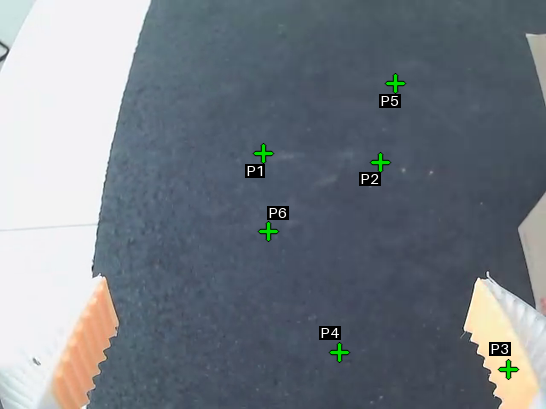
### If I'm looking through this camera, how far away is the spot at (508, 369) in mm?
Roughly 97 millimeters.

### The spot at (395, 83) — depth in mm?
Roughly 465 millimeters.

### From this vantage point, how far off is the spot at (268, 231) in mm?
Roughly 402 millimeters.

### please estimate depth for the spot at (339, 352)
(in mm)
Roughly 355 millimeters.

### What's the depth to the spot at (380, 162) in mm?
Roughly 425 millimeters.

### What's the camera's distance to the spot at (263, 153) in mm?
Roughly 436 millimeters.

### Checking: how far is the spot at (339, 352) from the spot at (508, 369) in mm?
Roughly 268 millimeters.

